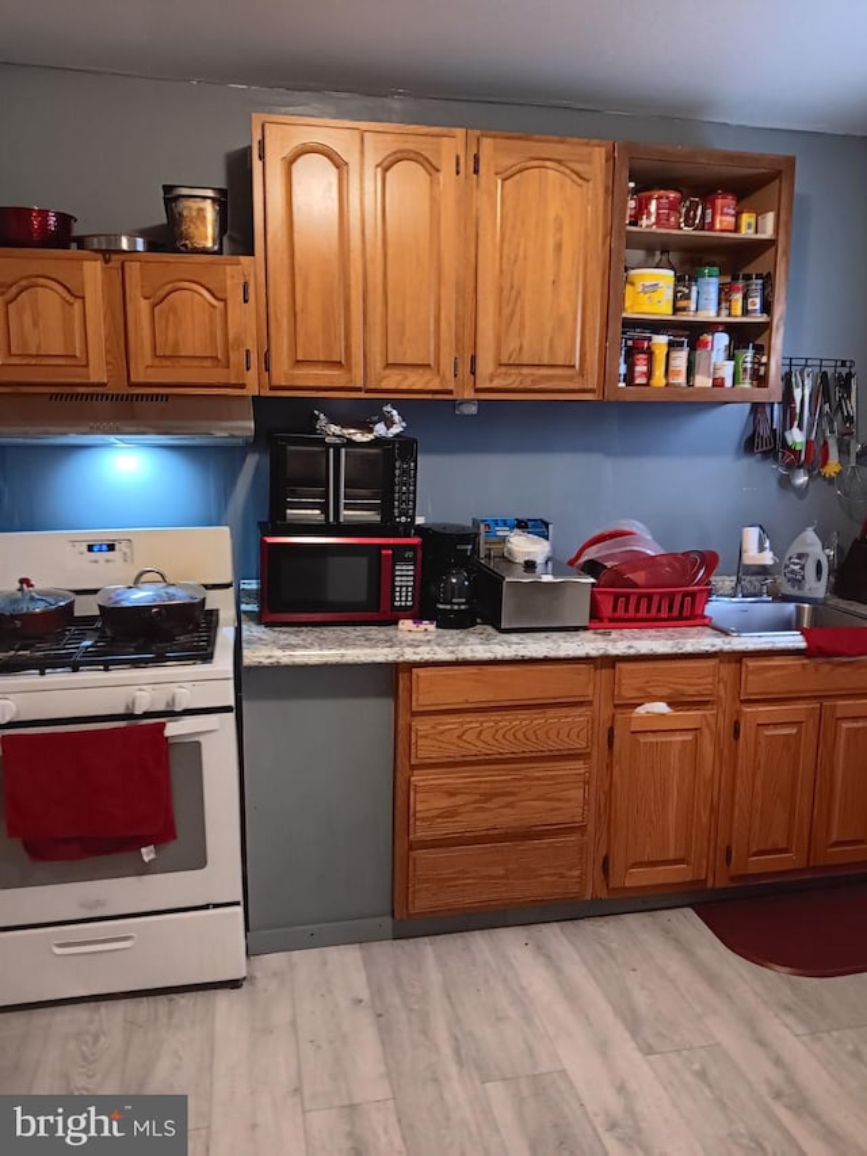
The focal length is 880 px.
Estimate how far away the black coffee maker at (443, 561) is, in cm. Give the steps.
Endpoints: (447, 523), (447, 628)
True size: about 30.1 cm
Apparent size = 628 - 523 = 105 px
Depth = focal length * true size / apparent size = 880 * 30.1 / 105 = 252.3 cm
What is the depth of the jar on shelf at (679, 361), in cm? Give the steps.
Endpoints: (679, 337), (676, 386)
True size: about 15.5 cm
Apparent size = sqrt((679 - 676)^2 + (386 - 337)^2) = 49 px
Depth = focal length * true size / apparent size = 880 * 15.5 / 49 = 278.4 cm
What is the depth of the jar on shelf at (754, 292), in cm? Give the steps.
Endpoints: (754, 273), (754, 317)
True size: about 14.0 cm
Apparent size = 317 - 273 = 44 px
Depth = focal length * true size / apparent size = 880 * 14.0 / 44 = 280.0 cm
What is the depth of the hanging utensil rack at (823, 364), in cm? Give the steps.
Endpoints: (782, 364), (855, 364)
True size: about 26.0 cm
Apparent size = 855 - 782 = 73 px
Depth = focal length * true size / apparent size = 880 * 26.0 / 73 = 313.4 cm
